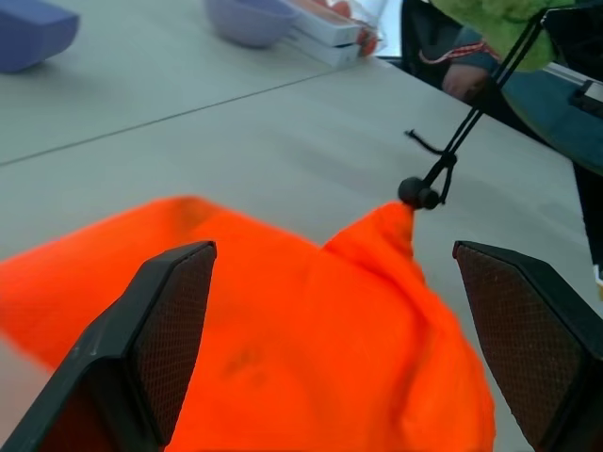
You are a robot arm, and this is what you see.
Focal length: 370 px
### Is the spot at 37,145 farther from the camera than the spot at 392,423, or is it the other way around?
The more distant is the spot at 37,145.

### please estimate depth for the spot at 370,42
It's roughly 690 mm from the lens.

### Estimate the camera's range to the spot at 562,404.
Looks like 62 mm.

### From the camera, how far is the spot at 20,43?
Around 268 mm.

### What is the depth value of the spot at 334,158?
350 mm, roughly.

